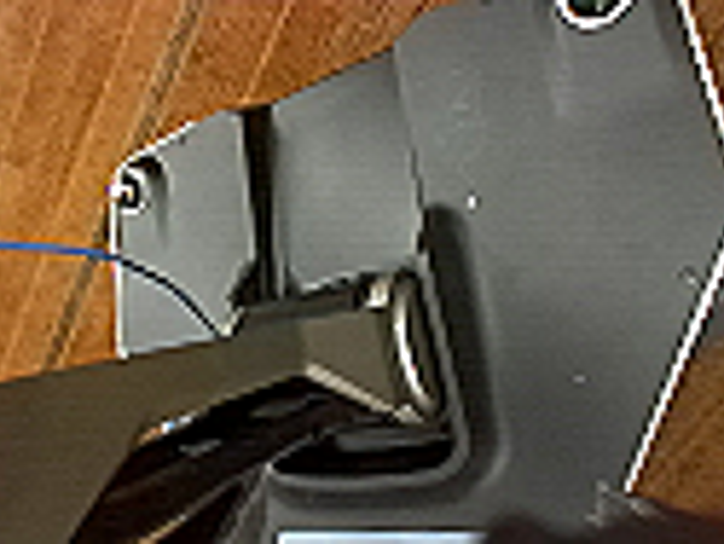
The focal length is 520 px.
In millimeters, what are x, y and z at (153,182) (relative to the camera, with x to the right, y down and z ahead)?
(-257, -111, 646)

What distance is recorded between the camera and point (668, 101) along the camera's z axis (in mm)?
385

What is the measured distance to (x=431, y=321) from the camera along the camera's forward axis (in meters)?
0.401

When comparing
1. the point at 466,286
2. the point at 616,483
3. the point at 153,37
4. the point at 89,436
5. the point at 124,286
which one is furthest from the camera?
the point at 153,37

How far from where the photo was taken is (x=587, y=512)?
0.368 m

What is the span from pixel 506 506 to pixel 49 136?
105.7 centimetres

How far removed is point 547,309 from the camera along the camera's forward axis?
403 mm

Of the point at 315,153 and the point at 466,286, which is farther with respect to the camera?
the point at 315,153

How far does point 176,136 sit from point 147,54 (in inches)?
15.16

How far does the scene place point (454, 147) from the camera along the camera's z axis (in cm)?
46.0

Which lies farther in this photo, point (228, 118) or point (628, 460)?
point (228, 118)

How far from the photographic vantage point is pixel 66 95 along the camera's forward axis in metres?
0.994

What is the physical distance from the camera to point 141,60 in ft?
3.023

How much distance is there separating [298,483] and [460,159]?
0.326 metres

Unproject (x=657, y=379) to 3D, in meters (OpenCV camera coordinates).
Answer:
(0.208, 0.076, 0.367)

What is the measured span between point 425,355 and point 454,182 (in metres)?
0.160

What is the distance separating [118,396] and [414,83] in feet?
1.303

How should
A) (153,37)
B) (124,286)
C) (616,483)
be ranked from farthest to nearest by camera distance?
(153,37), (124,286), (616,483)

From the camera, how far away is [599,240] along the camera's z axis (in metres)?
0.396

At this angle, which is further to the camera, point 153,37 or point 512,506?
point 153,37

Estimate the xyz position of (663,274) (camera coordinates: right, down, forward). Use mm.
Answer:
(216, 2, 374)

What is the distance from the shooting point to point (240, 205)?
58.1 centimetres

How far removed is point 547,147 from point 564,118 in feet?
0.086
